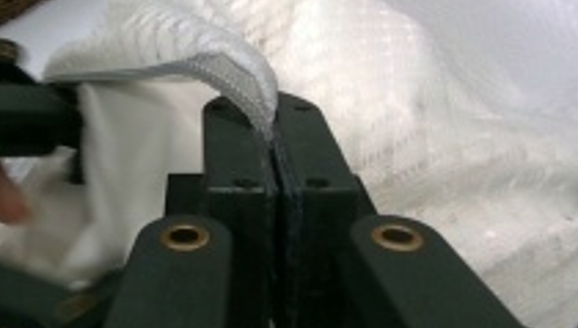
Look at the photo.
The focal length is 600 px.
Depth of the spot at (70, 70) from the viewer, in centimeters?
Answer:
16.1 centimeters
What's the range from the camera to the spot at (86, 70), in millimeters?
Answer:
157 millimeters
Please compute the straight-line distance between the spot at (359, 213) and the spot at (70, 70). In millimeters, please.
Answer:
110 millimeters
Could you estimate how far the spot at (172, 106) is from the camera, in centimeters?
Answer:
14.9 centimeters
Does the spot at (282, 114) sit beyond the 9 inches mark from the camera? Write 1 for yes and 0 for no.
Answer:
0
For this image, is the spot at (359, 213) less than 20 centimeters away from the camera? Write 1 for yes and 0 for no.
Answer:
1
